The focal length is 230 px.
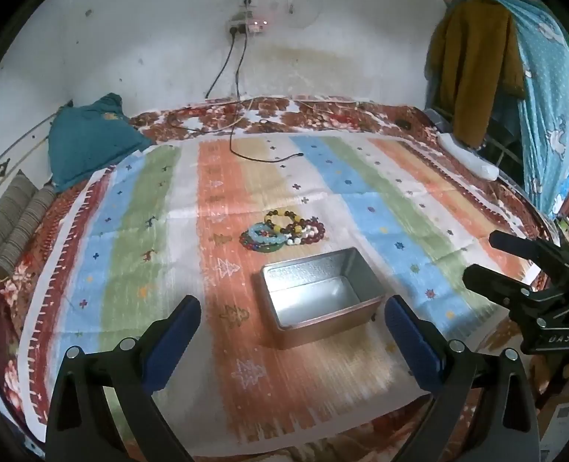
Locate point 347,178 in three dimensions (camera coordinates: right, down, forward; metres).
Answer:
(0.168, -0.141, 0.583)

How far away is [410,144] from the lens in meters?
0.91

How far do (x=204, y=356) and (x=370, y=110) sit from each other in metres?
1.26

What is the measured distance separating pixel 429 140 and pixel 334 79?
0.59 metres

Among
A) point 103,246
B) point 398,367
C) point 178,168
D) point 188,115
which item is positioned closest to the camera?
point 398,367

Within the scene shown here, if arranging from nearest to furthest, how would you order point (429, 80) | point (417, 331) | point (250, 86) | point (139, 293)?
point (417, 331)
point (139, 293)
point (250, 86)
point (429, 80)

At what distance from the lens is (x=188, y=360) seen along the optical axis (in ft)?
0.75

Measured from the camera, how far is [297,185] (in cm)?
53.7

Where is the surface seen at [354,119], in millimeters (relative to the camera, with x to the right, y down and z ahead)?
(330, -533, 961)

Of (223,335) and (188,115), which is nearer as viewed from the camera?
(223,335)

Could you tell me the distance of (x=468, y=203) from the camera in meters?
0.58

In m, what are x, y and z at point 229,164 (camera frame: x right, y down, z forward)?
(-0.151, -0.182, 0.596)

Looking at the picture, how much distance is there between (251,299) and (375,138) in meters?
0.87

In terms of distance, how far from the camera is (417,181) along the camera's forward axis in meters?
0.64

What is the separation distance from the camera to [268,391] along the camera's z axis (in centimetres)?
21.4

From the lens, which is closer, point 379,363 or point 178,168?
point 379,363

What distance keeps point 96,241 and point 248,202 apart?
0.35m

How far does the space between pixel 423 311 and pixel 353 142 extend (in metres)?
0.69

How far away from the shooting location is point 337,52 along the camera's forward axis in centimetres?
86.9

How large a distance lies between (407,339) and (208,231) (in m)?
0.38

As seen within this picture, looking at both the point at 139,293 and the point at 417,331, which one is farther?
the point at 139,293

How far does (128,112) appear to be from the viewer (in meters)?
0.82

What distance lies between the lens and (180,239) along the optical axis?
0.38m
